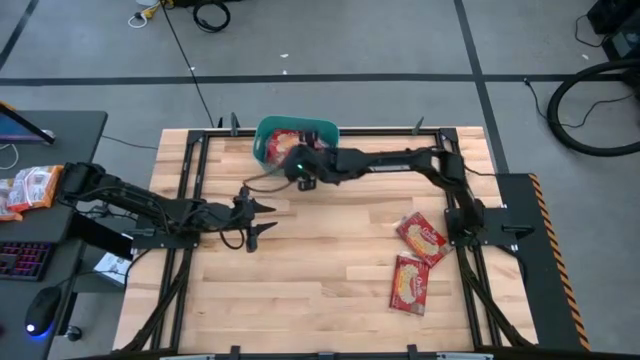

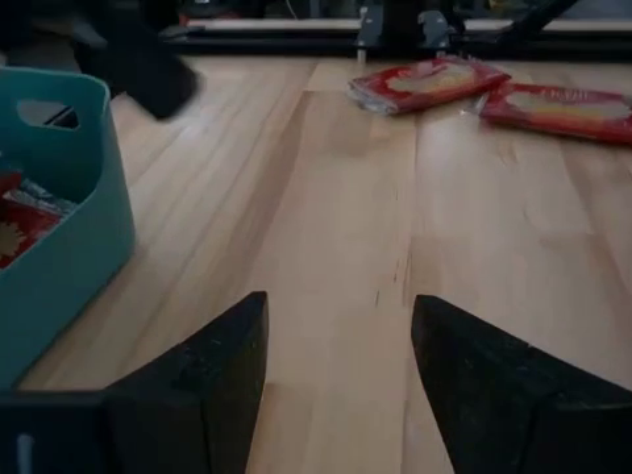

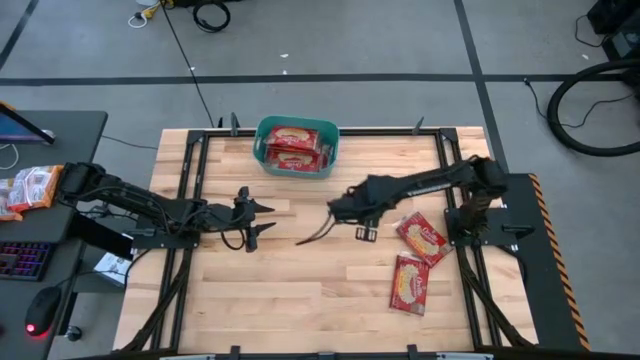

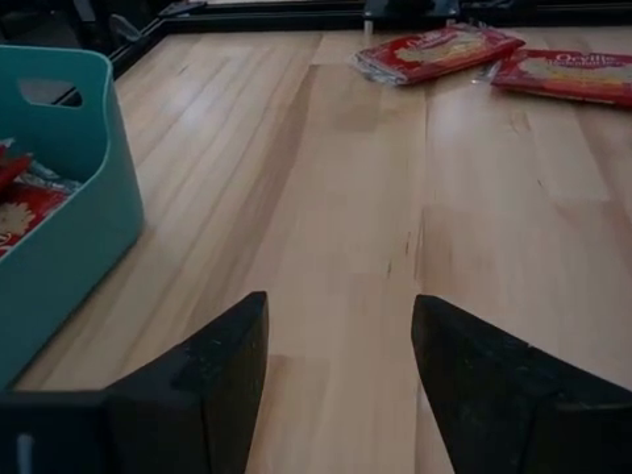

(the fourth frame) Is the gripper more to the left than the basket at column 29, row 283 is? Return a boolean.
False
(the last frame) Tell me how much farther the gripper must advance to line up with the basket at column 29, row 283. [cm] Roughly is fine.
Around 11 cm forward.
